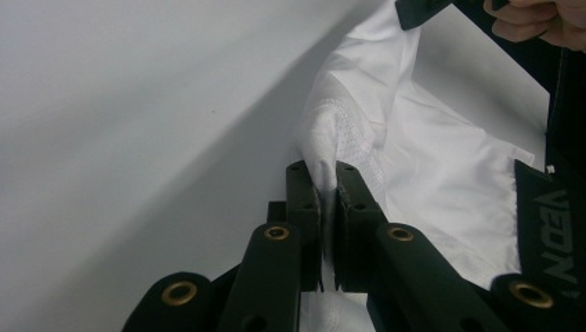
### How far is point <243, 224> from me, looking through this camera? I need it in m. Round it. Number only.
0.14

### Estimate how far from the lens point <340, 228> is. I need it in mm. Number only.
85

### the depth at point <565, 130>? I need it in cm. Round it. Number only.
35

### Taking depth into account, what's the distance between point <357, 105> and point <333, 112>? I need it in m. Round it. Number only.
0.03

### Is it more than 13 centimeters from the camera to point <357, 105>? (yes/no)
Yes.

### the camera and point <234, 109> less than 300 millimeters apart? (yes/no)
Yes.

